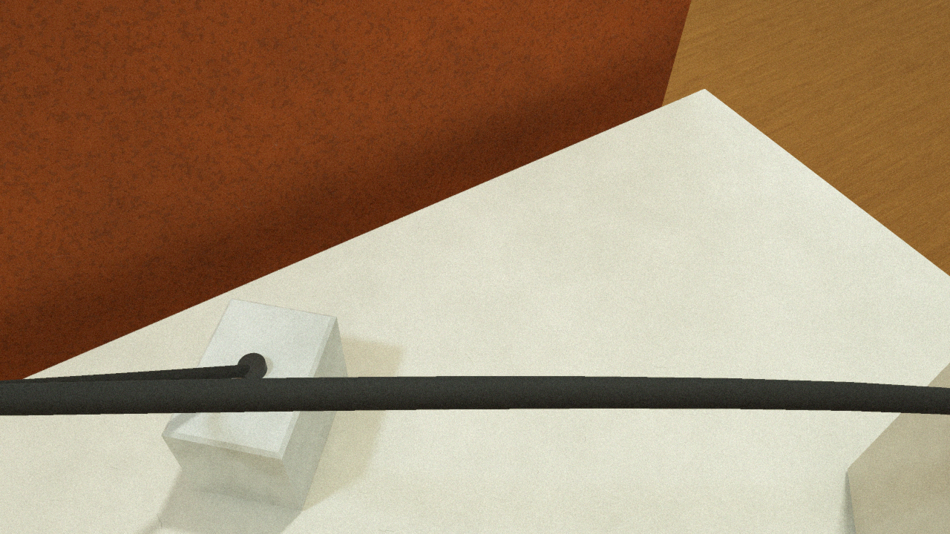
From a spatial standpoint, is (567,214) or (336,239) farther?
(336,239)

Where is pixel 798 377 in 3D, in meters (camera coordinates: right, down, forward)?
(0.186, 0.064, 0.432)

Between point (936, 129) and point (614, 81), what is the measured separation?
136.2cm

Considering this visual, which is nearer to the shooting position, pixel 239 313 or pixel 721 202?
pixel 239 313

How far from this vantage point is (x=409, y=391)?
0.428 ft

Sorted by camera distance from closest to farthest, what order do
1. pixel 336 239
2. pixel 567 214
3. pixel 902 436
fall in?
pixel 902 436
pixel 567 214
pixel 336 239

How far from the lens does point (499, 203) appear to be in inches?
20.23

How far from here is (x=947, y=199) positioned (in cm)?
149.1

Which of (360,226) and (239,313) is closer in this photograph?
(239,313)

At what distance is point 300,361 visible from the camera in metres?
0.356

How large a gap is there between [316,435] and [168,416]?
9.1 centimetres

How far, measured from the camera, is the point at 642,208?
0.515 meters

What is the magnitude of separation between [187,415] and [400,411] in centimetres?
11.6

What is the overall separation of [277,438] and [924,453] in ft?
0.921

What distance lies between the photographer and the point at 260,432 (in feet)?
1.089

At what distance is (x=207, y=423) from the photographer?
0.334 m

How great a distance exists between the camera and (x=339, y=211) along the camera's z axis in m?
0.535

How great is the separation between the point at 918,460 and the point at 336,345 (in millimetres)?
274

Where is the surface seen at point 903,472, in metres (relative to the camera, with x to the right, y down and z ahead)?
(0.193, 0.093, 0.337)

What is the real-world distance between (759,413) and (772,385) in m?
0.295

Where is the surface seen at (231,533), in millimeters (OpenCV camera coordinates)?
(-118, 130, 365)

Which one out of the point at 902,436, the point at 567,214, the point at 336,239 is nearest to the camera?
the point at 902,436

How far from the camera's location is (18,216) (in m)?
0.400
